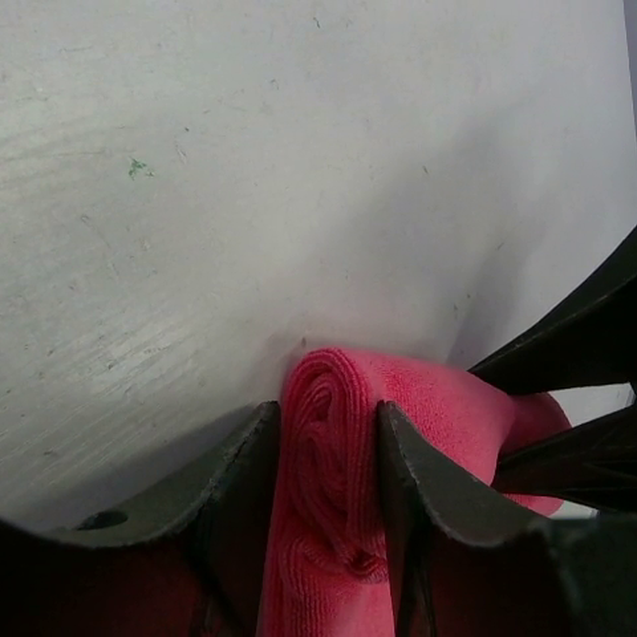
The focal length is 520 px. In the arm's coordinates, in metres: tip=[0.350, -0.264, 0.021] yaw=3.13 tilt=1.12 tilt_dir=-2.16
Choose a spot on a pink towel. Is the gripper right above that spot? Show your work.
Pink towel: at (325, 584)
Spot straight below the gripper: (327, 408)
Offset right in the picture ~ -0.001 m
Offset up in the picture ~ -0.049 m
Picture right, in the arm's axes = (cos(yaw), sin(yaw)) = (cos(3.13), sin(3.13)) = (-1.000, 0.012)
Picture up, in the arm's axes = (-sin(yaw), cos(yaw)) = (-0.012, -1.000)
Move = offset right * picture right + offset up * picture up = -0.001 * (-1.000, 0.012) + (-0.049) * (-0.012, -1.000) = (0.002, 0.049) m
Target = tip + move = (0.350, -0.264) + (0.002, 0.049) = (0.352, -0.215) m
Length of the move = sqrt(0.002**2 + 0.049**2) = 0.049 m
Lined up (within 0.02 m)? 0.049 >= 0.02, so no
